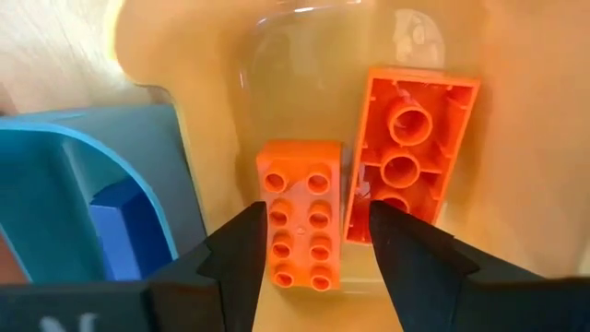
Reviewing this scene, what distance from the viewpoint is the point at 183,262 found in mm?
62

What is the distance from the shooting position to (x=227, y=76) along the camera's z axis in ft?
0.384

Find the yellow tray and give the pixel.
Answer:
(516, 138)

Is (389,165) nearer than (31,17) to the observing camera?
Yes

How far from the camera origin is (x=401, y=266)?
0.268 feet

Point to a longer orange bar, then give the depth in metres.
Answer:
(411, 151), 0.103 metres

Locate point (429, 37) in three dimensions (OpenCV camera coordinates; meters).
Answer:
(0.047, -0.044, 0.104)

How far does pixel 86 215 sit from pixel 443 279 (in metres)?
0.182

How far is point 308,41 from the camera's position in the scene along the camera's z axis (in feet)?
0.368

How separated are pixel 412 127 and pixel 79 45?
14.3 cm

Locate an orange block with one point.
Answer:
[301,212]

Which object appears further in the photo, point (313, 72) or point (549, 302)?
point (313, 72)

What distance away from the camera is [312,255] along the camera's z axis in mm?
117

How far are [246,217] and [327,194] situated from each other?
3.5cm

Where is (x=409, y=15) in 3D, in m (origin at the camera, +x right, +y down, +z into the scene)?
(0.040, -0.051, 0.102)

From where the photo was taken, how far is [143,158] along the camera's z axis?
0.306 ft

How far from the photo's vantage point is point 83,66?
0.439 ft

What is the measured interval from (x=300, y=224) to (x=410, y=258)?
4.7cm

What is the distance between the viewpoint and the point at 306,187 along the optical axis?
108 mm

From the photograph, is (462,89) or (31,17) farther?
(31,17)
